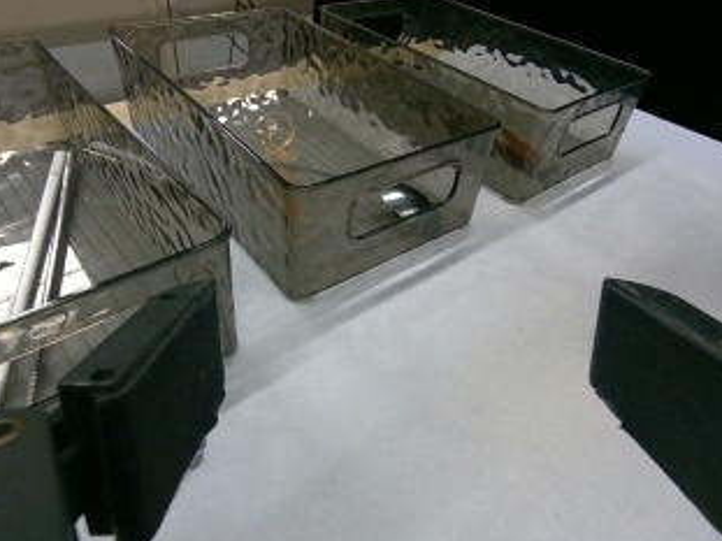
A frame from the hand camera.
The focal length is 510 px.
Query: Work out how far the spot at (91, 110) is from the camera's viewpoint. Report lengths in meters. No need to be exact. Reply in plain English.
Result: That's 0.29 m.
Query: Looking at this photo, what's the depth of the spot at (370, 470)? Report lengths in meters. No need to be exact. Reply in plain English.
Result: The spot at (370, 470) sits about 0.22 m away.
Query: What is the distance between the camera and the spot at (632, 193)? Report lengths in meters. No need to be exact. Reply in plain English.
Result: About 0.41 m.
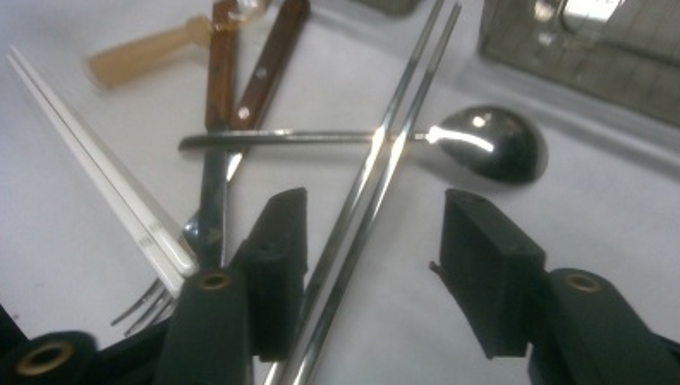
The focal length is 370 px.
Query: Work out how far the spot at (163, 265) is from the camera's viewpoint. Report lengths in meters. No need to be exact. Reply in plain English.
Result: That's 0.17 m.
Query: Looking at this photo, what's the depth of the spot at (648, 231)? Report lengths in meters. No need to be exact. Reply in plain English.
Result: The spot at (648, 231) sits about 0.15 m away.
Query: What is the distance between the camera and the spot at (435, 212)? Report lengths in meters. No need to be exact. Reply in plain English.
Result: About 0.17 m.
